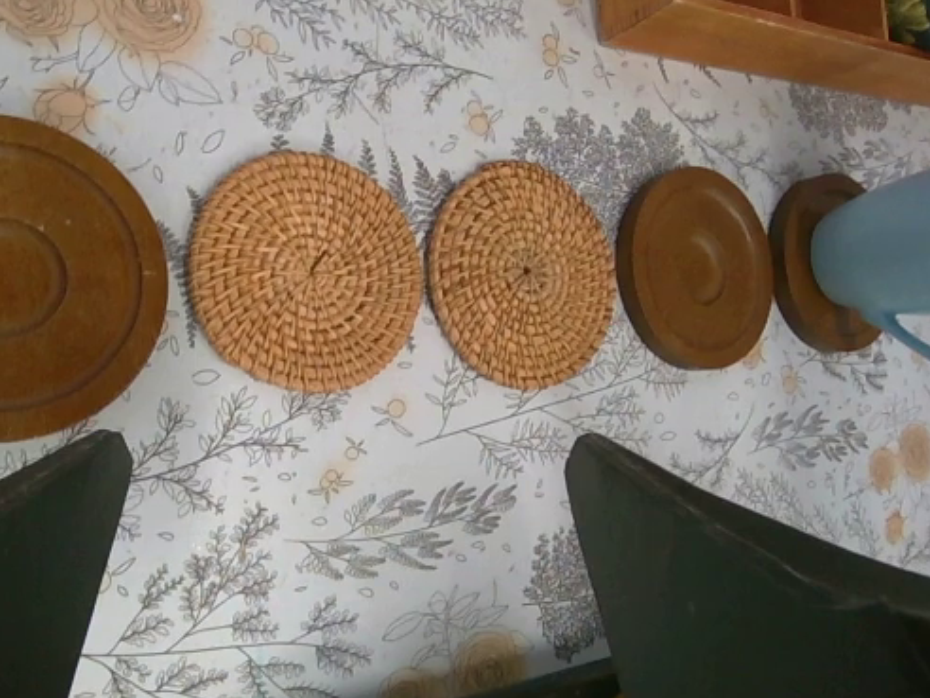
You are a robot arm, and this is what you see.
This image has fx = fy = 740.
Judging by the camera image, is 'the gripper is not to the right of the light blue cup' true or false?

True.

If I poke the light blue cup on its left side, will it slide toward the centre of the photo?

No.

